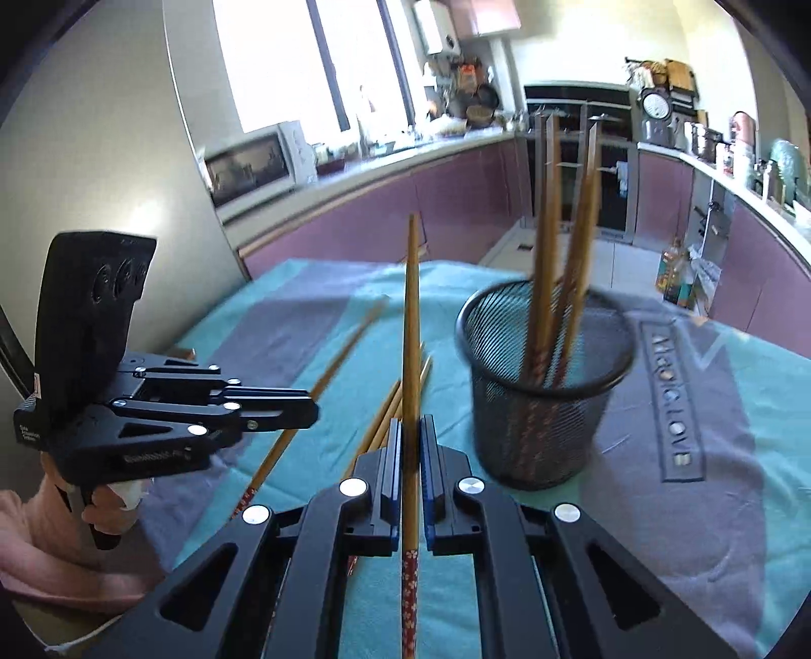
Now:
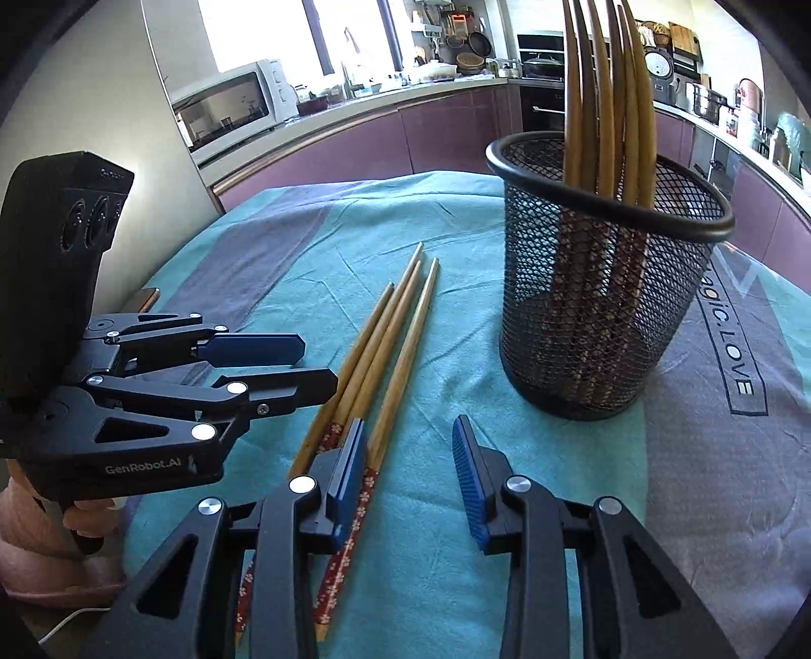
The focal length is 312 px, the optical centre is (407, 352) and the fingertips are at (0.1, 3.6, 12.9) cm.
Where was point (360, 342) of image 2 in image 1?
[374, 425]
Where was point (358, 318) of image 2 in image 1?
[372, 406]
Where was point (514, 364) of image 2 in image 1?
[480, 450]
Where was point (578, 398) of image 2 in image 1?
[523, 476]
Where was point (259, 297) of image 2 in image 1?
[290, 378]
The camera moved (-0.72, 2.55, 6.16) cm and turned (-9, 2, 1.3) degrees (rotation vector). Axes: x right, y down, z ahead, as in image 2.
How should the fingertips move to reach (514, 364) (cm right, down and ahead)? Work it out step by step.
Match in image 1: (480, 450)
Lens distortion: small
Corrected for the turn = (480, 450) rotated by (9, -2, -1.3) degrees = (468, 396)
Shift in x = 468 - 514 = -46 px
Pixels from centre = 468 - 407 = 61 px
Depth = (focal length * move right - pixels from centre * move ahead) / shift = (312 * (-0.72) - 61 * 6.16) / (-46) = (-224.64 - 375.76) / (-46) = -600.4 / (-46) = 13.1 cm
Right of the camera ~ 4.7 cm
Down from the camera ~ 0.5 cm
From the fingertips = (right, down, depth) - fingertips = (4.7, 0.5, 13.1) - (0.1, 3.6, 12.9) = (4.6, -3.1, 0.2) cm
Is that point where the fingertips would close? no
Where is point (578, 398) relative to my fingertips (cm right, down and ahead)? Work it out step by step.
Match in image 1: (523, 476)
Lens distortion: noticeable, but triangulation still works here
Corrected for the turn = (523, 476) rotated by (9, -2, -1.3) degrees = (508, 419)
Shift in x = 508 - 578 = -70 px
Pixels from centre = 508 - 407 = 101 px
Depth = (focal length * move right - pixels from centre * move ahead) / shift = (312 * (-0.72) - 101 * 6.16) / (-70) = (-224.64 - 622.16) / (-70) = -846.8 / (-70) = 12.1 cm
Right of the camera ~ 7.4 cm
Down from the camera ~ 2.0 cm
From the fingertips = (right, down, depth) - fingertips = (7.4, 2.0, 12.1) - (0.1, 3.6, 12.9) = (7.3, -1.6, -0.8) cm
Is that point where the fingertips would close? no
